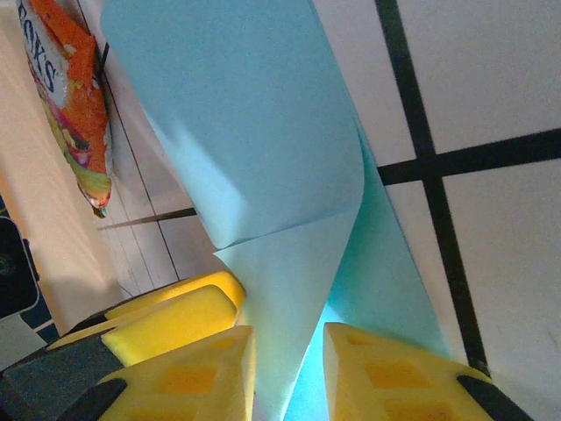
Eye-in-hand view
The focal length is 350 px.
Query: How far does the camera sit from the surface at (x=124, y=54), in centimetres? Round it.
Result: Close to 17 centimetres.
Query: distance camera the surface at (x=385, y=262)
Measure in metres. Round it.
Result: Maybe 0.08 metres.
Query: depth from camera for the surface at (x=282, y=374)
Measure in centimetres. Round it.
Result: Estimated at 14 centimetres.
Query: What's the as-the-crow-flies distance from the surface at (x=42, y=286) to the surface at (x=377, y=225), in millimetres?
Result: approx 670 millimetres
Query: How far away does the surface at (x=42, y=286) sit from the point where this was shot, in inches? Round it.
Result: I'd say 23 inches.
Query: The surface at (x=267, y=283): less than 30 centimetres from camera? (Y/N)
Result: Y.
